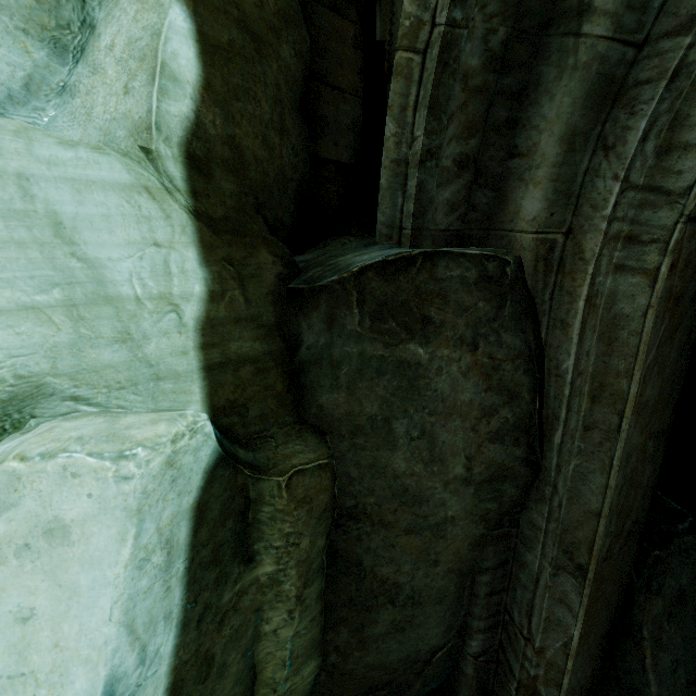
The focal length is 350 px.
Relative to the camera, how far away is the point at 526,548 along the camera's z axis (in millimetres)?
1895

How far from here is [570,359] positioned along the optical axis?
1.54 metres

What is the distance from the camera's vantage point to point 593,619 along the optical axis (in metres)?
1.80

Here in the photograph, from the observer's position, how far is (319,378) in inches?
59.1

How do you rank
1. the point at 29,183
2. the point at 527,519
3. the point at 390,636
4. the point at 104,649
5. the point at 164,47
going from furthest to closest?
the point at 390,636 > the point at 527,519 > the point at 164,47 > the point at 29,183 > the point at 104,649

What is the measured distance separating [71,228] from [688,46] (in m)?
1.96

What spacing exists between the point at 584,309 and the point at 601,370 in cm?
29

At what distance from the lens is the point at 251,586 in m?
1.32

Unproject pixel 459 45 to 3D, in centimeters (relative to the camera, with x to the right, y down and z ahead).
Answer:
(44, -119, 137)

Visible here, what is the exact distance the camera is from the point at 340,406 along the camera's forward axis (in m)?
1.54

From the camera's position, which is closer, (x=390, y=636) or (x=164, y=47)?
(x=164, y=47)

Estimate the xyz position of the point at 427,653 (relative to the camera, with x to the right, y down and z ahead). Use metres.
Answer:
(0.51, 1.95, 2.22)

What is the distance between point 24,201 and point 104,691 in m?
1.26

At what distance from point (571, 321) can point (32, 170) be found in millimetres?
1973

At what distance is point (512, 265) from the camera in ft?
4.87

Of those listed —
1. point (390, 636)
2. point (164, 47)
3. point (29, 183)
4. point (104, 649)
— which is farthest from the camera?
point (390, 636)

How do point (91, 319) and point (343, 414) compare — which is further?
point (343, 414)

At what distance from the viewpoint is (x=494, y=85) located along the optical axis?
4.32ft

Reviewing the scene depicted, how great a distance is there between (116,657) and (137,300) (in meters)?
0.96

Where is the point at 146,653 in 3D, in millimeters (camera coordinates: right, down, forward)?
(-535, 809, 923)

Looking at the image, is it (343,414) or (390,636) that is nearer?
(343,414)

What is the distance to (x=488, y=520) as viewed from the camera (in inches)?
73.5

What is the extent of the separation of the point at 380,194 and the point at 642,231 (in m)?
1.12
